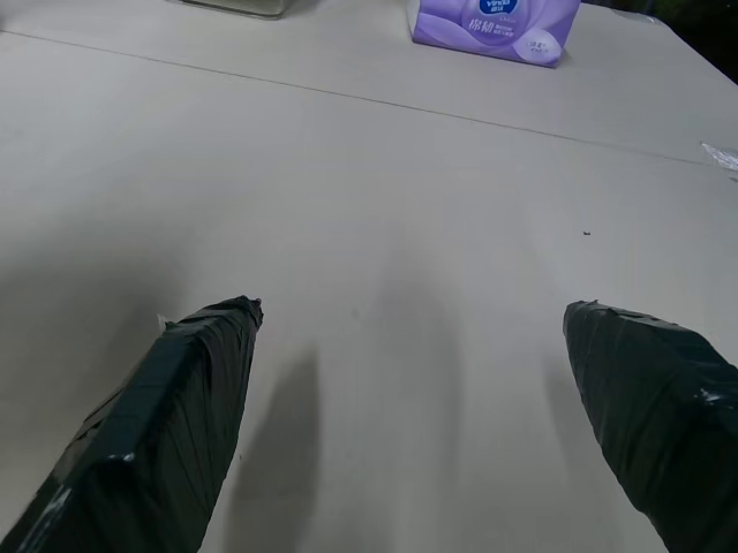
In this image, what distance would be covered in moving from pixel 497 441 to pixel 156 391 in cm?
9.3

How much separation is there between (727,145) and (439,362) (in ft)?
0.953

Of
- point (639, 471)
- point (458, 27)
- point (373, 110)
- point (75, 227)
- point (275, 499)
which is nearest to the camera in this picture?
point (639, 471)

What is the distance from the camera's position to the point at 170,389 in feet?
0.204

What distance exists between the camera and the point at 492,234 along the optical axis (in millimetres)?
188

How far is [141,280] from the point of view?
14.5cm

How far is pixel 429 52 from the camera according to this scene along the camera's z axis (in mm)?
342

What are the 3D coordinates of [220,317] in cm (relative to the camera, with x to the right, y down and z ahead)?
(-2.6, 0.8, 8.4)

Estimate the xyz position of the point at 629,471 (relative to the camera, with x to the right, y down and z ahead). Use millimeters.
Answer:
(45, 33, 76)

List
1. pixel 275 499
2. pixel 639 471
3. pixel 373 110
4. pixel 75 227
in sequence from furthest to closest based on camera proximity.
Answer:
pixel 373 110
pixel 75 227
pixel 275 499
pixel 639 471

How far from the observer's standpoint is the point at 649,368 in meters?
0.073

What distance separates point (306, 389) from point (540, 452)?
0.065 meters

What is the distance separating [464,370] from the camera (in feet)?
0.449

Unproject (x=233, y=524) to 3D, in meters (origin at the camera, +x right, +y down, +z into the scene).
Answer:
(-0.028, 0.055, 0.099)

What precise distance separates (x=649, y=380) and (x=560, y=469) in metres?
0.056

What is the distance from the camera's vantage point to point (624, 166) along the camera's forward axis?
0.826 feet

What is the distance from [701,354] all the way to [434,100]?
24.0 cm

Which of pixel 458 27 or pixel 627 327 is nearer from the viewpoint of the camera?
pixel 627 327

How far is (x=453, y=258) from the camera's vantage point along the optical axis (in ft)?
0.569

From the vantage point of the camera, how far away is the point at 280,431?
0.116 meters

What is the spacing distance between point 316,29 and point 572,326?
1.061ft

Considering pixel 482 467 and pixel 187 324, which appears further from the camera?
pixel 482 467

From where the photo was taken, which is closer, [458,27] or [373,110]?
[373,110]
